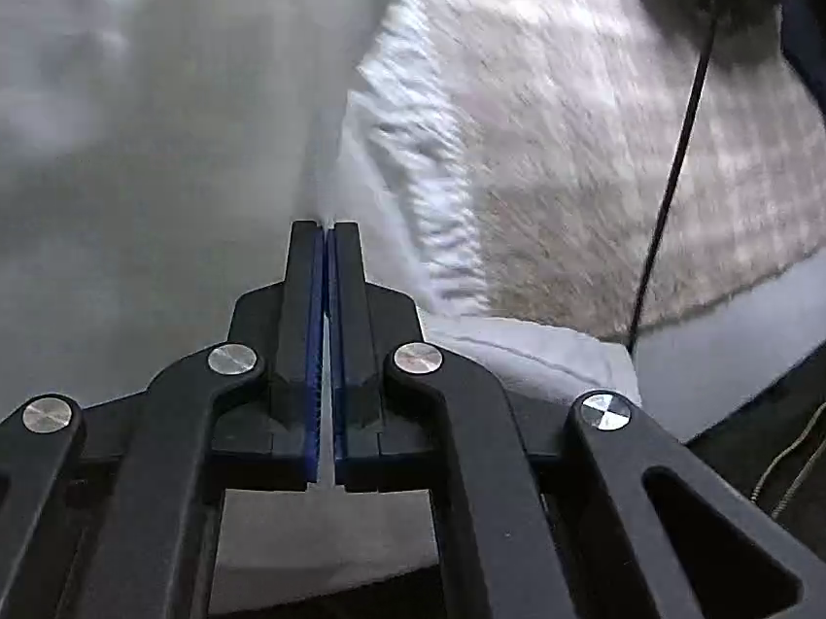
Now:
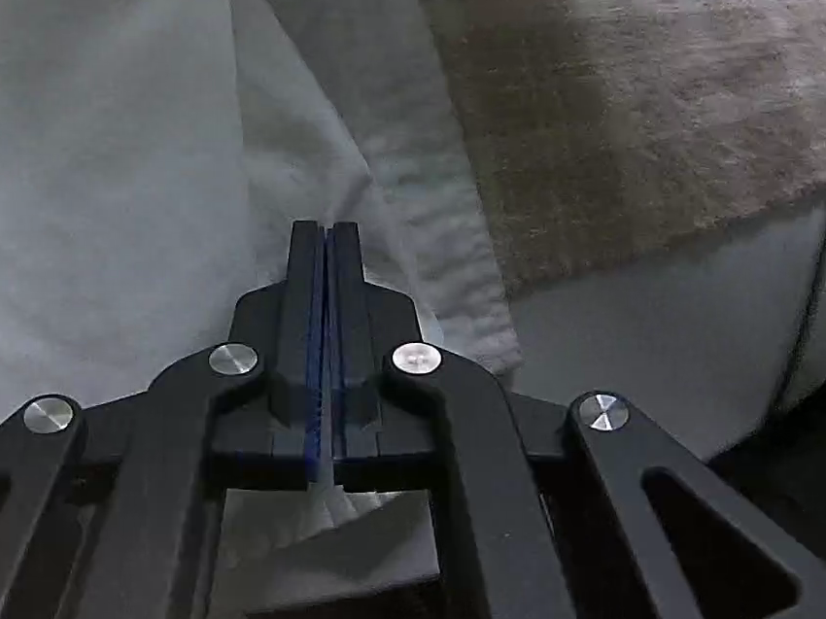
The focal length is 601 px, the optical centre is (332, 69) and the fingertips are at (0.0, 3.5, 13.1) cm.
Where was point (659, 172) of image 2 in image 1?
[593, 291]
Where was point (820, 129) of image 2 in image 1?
[704, 267]
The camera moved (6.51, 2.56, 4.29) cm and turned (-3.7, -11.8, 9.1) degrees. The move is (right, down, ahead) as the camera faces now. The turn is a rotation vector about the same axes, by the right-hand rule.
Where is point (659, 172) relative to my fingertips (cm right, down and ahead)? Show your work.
Same point in image 1: (593, 291)
Lens distortion: too large to triangulate
Depth by eye ≈ 13.5 cm
Right of the camera ≈ 8.3 cm
Down from the camera ≈ 2.6 cm
From the fingertips = (right, down, depth) - fingertips = (8.3, 2.6, 13.5) - (0.0, 3.5, 13.1) = (8.3, -0.9, 0.4) cm
Between the fingers? no
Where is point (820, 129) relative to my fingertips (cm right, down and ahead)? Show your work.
Same point in image 1: (704, 267)
Lens distortion: too large to triangulate
Depth by eye ≈ 14.7 cm
Right of the camera ≈ 15.9 cm
Down from the camera ≈ 2.0 cm
From the fingertips = (right, down, depth) - fingertips = (15.9, 2.0, 14.7) - (0.0, 3.5, 13.1) = (15.9, -1.5, 1.6) cm
Between the fingers? no
